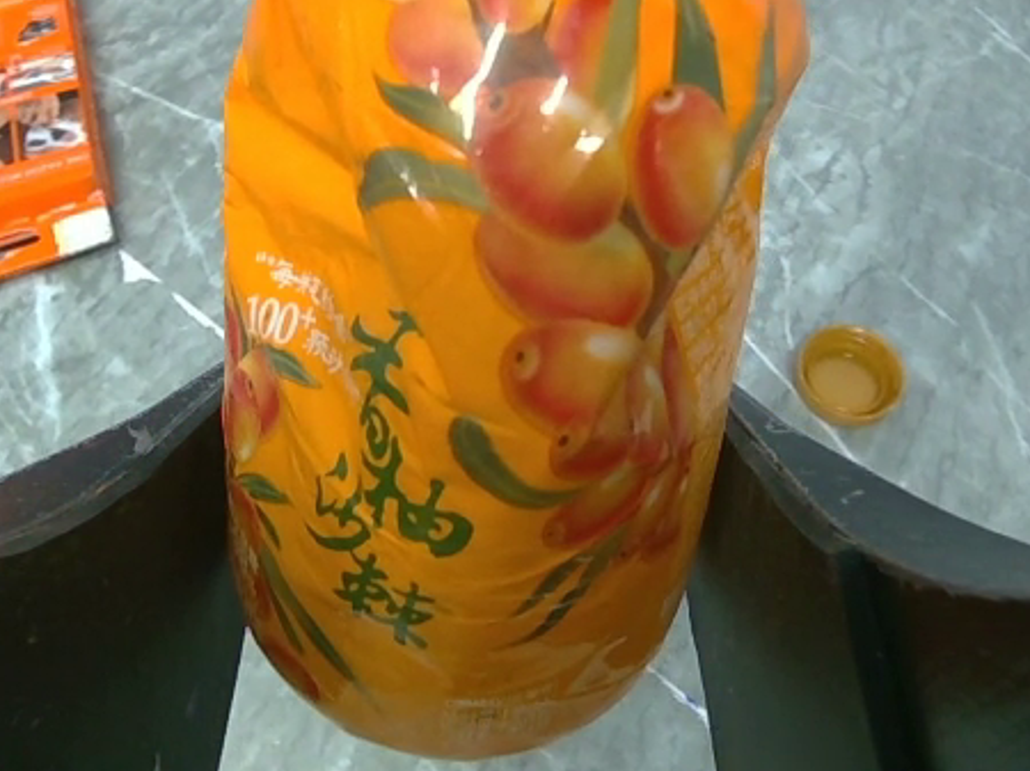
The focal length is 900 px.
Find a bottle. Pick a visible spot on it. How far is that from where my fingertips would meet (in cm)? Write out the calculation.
Where the fingertips would meet: pixel (478, 373), depth ≈ 14.9 cm
Bottle: pixel (525, 53), depth ≈ 7.6 cm
Forward = object depth - fingertip depth = 7.6 - 14.9 = -7.3 cm
Right of the fingertips ≈ 0.7 cm
Down from the fingertips ≈ -3.6 cm
Straight-line distance = √(forward² + right² + down²) = √((-7.3)² + 0.7² + (-3.6)²) = 8.2 cm
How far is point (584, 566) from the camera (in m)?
0.099
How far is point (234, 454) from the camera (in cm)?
10.6
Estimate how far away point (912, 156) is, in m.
0.423
